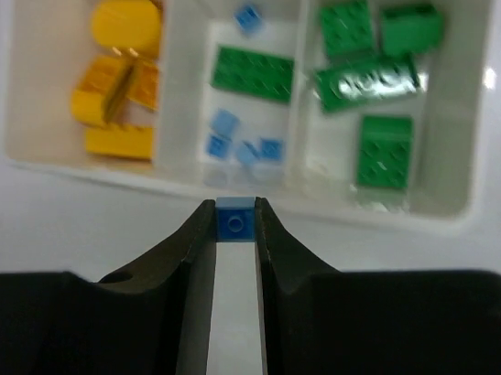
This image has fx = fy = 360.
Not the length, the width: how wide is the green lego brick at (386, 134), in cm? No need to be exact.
The true width of the green lego brick at (386, 134) is 3 centimeters.
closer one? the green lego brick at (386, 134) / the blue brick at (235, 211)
In the depth comparison of the green lego brick at (386, 134) and the blue brick at (235, 211), the closer one is the blue brick.
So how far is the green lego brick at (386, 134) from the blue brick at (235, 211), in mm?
The real-world distance between the green lego brick at (386, 134) and the blue brick at (235, 211) is approximately 135 millimeters.
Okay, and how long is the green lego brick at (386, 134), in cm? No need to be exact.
Measured along its longest side, the green lego brick at (386, 134) is about 5 centimeters.
